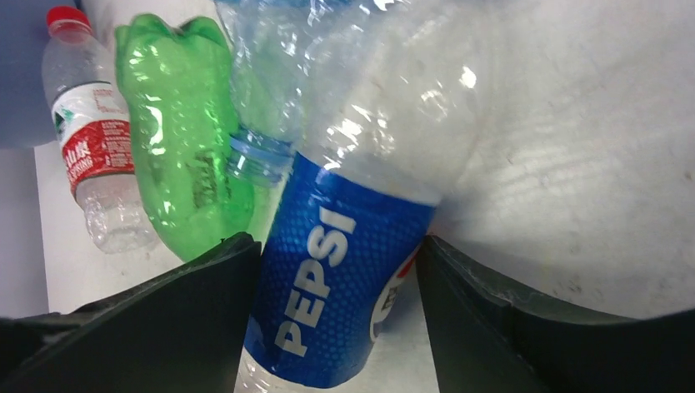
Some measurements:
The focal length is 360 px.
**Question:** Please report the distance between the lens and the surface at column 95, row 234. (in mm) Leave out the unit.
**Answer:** 275

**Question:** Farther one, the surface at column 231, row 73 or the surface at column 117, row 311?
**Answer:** surface at column 231, row 73

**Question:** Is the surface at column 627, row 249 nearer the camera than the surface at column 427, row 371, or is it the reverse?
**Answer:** surface at column 627, row 249

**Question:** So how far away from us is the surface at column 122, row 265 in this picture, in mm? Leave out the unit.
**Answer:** 353

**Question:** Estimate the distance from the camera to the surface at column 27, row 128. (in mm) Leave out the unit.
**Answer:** 379

